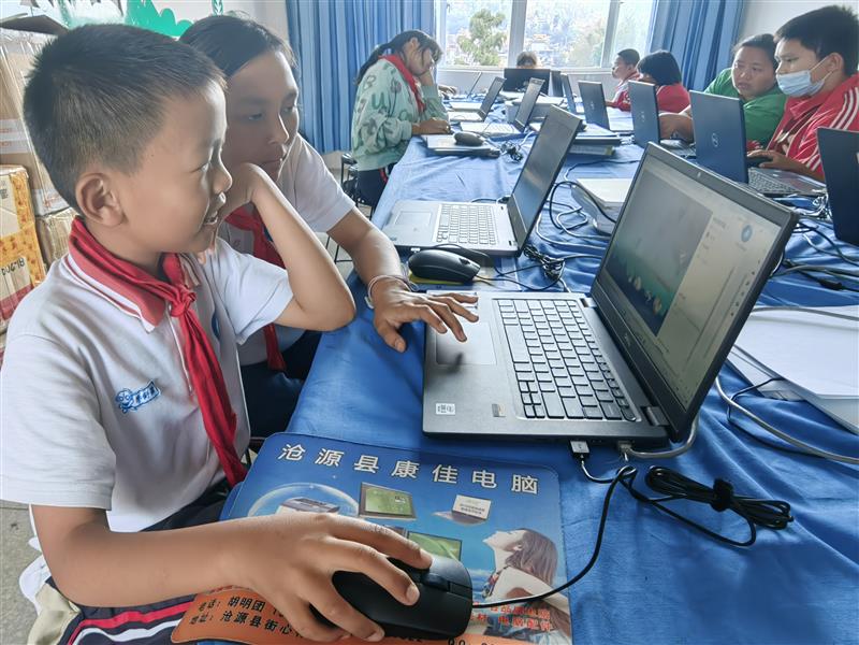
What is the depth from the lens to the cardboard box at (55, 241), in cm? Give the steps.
Opposite edges: (49, 214), (48, 266)
Actual span across the line of sight ≈ 19.1 cm
Span in pixels = √((49 − 48)² + (266 − 214)²) = 52 px
Focal length ≈ 520 px
Distance = focal length × actual span ÷ span in pixels = 520 × 19.1 ÷ 52 = 191.0 cm
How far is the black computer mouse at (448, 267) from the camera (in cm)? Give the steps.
Opposite edges: (408, 261), (479, 270)
Actual span across the line of sight ≈ 13.2 cm
Span in pixels = √((479 − 408)² + (270 − 261)²) = 72 px
Distance = focal length × actual span ÷ span in pixels = 520 × 13.2 ÷ 72 = 95.3 cm
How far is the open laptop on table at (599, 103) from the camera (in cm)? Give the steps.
Opposite edges: (578, 80), (623, 133)
Actual span across the line of sight ≈ 35.1 cm
Span in pixels = √((623 − 578)² + (133 − 80)²) = 70 px
Distance = focal length × actual span ÷ span in pixels = 520 × 35.1 ÷ 70 = 260.7 cm
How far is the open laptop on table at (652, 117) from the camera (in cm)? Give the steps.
Opposite edges: (639, 82), (669, 147)
Actual span across the line of sight ≈ 29.5 cm
Span in pixels = √((669 − 639)² + (147 − 82)²) = 72 px
Distance = focal length × actual span ÷ span in pixels = 520 × 29.5 ÷ 72 = 213.1 cm
